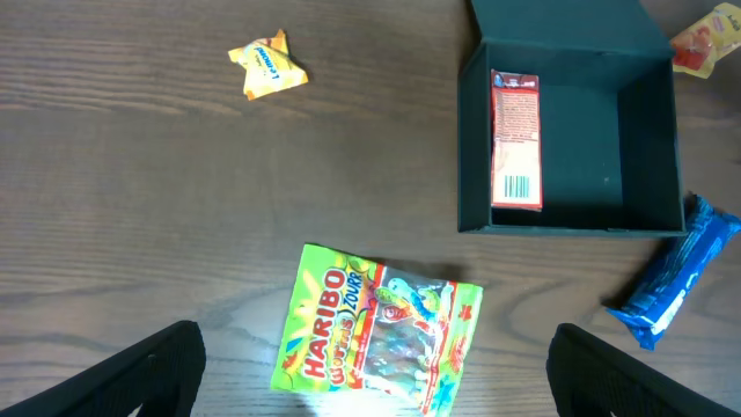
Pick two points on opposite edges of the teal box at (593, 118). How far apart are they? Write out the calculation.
True size ≈ 21.4 cm
Edge pixels: (459, 118), (675, 118)
Size in pixels = 675 − 459 = 216 px
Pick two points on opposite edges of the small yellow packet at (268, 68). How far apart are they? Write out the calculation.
True size ≈ 5.8 cm
Edge pixels: (257, 40), (278, 90)
Size in pixels = √((278 − 257)² + (90 − 40)²) = 54 px
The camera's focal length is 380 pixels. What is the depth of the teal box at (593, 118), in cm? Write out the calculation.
Distance = focal length × true size ÷ size in pixels = 380 × 21.4 ÷ 216 = 37.6 cm
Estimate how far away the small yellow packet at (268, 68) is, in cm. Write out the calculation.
Distance = focal length × true size ÷ size in pixels = 380 × 5.8 ÷ 54 = 40.8 cm
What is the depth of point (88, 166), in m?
0.389
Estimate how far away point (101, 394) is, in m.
0.062
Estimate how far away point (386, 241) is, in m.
0.407
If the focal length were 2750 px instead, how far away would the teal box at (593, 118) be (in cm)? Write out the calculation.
Distance = focal length × true size ÷ size in pixels = 2750 × 21.4 ÷ 216 = 272.5 cm
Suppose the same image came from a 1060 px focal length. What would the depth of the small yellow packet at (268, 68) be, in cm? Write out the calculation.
Distance = focal length × true size ÷ size in pixels = 1060 × 5.8 ÷ 54 = 113.9 cm
